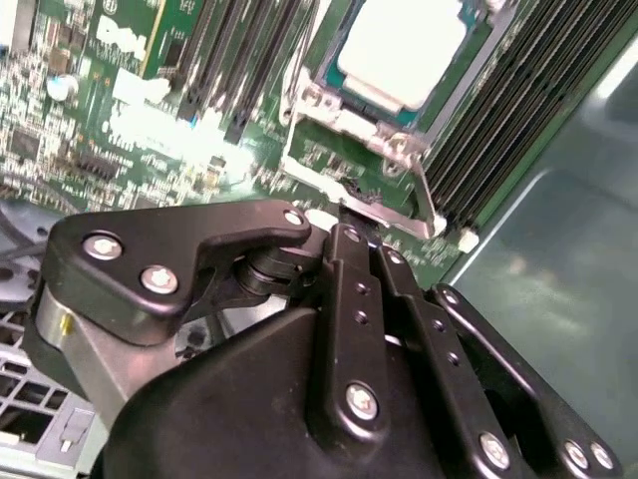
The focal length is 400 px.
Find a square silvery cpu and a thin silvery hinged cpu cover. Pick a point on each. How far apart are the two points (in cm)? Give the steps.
Square silvery cpu: pixel (404, 51), depth ≈ 16.2 cm
Thin silvery hinged cpu cover: pixel (339, 122), depth ≈ 17.7 cm
Gap across the image ≈ 3.6 cm
Depth gap = 17.7 − 16.2 = 1.5 cm
Total distance = √(gap across the image² + depth gap²) = √(3.6² + 1.5²) = 3.9 cm
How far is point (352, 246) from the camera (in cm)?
11.8
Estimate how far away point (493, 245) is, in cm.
20.4
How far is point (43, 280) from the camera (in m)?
0.071
